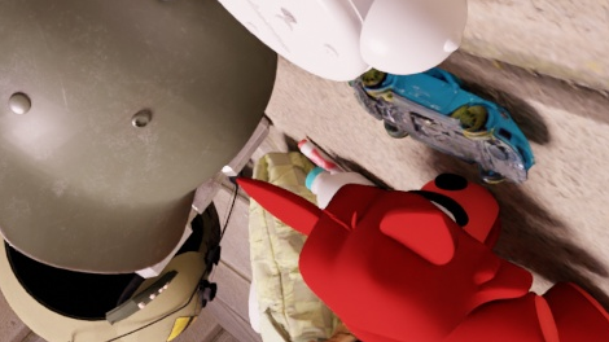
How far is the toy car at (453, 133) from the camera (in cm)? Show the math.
Edge pixels: (351, 82), (532, 167)
True span ≈ 10.0 cm
Apparent span = √((532 - 351)² + (167 - 82)²) = 200 px
Focal length ≈ 1190 px
Distance from the camera = focal length × true span / apparent span = 1190 × 10.0 / 200 = 59.5 cm
